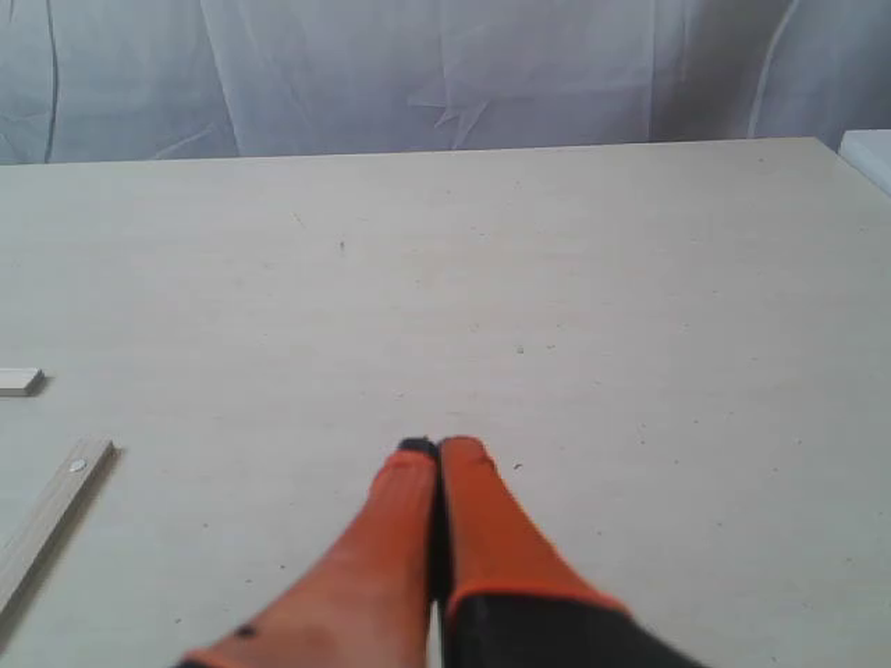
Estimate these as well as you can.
### How long is a straight line from the fingertips to the holed stick? Report lengths in centimeters. Reply in plain English.
The Euclidean distance from the gripper fingertips to the holed stick is 28.6 centimeters.

